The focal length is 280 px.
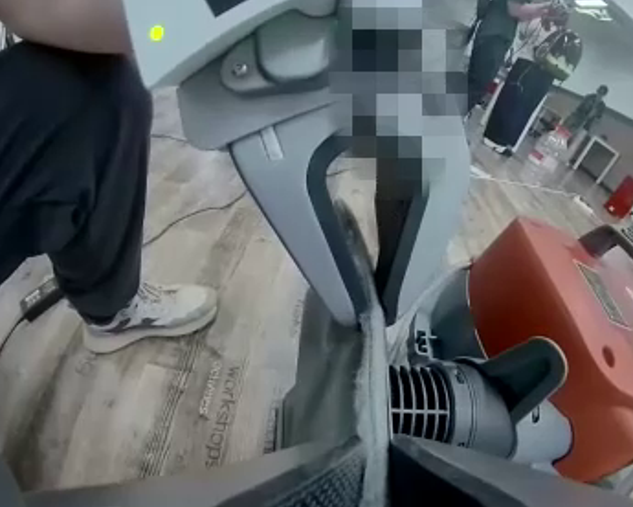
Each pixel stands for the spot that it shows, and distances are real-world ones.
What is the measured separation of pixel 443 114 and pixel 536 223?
0.150 m

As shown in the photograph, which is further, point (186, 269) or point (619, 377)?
point (186, 269)

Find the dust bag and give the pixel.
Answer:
(355, 368)

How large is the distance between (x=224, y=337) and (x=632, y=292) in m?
0.656

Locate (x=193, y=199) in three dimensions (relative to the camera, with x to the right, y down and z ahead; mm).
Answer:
(-406, -181, 921)

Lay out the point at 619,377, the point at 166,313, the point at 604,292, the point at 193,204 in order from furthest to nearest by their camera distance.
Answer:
the point at 193,204, the point at 166,313, the point at 604,292, the point at 619,377

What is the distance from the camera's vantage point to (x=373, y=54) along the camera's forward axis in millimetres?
91

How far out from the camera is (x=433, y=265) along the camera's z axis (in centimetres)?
12.2

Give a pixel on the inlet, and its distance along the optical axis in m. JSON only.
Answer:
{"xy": [437, 397], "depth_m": 0.115}

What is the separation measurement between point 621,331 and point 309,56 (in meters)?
0.227

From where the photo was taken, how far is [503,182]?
1786mm

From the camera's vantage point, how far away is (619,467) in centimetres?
7.5

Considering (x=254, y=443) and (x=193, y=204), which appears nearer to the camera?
(x=254, y=443)

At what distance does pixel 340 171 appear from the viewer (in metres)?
1.247

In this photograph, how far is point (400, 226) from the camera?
124mm

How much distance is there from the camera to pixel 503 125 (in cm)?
253.7

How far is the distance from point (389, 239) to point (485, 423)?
0.349 ft

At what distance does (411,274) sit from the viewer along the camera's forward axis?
122mm

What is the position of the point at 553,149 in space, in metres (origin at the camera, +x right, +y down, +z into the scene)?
(2.270, -1.156, 2.089)
